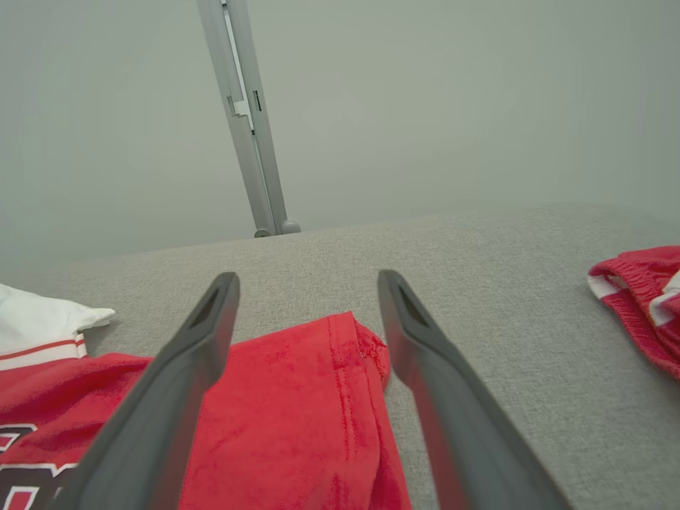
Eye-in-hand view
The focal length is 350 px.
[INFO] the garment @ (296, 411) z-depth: 19 cm
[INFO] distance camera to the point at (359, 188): 72 cm
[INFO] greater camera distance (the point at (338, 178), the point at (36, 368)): the point at (338, 178)
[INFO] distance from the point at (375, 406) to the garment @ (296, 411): 4 cm
